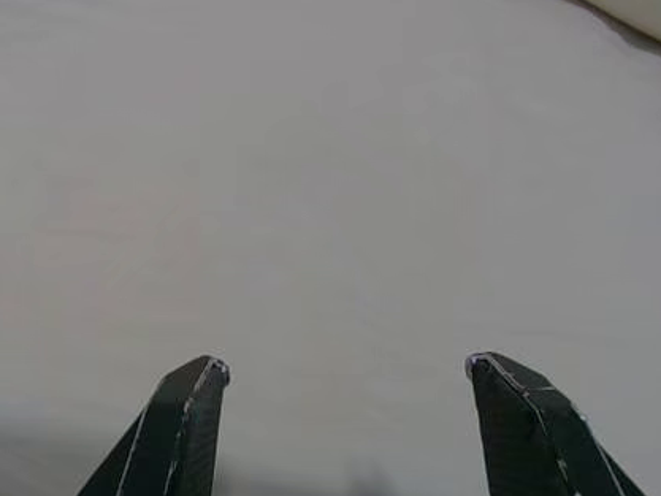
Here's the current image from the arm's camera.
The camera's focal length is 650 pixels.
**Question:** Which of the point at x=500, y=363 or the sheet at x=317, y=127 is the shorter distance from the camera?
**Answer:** point at x=500, y=363

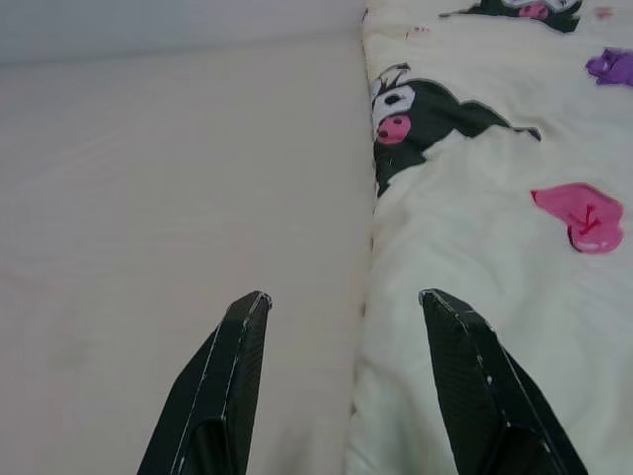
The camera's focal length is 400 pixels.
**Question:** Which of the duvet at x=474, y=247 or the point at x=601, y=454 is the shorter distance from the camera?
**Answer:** point at x=601, y=454

